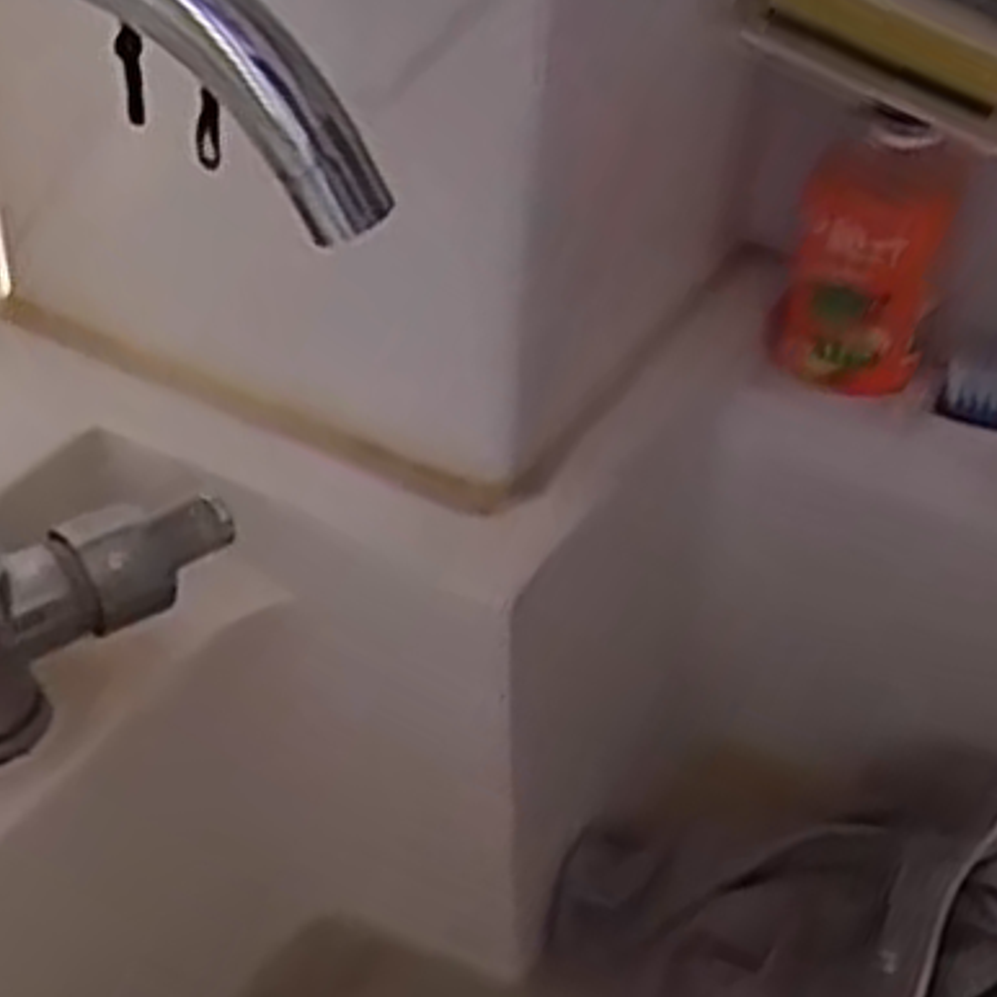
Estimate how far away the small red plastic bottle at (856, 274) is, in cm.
75.4
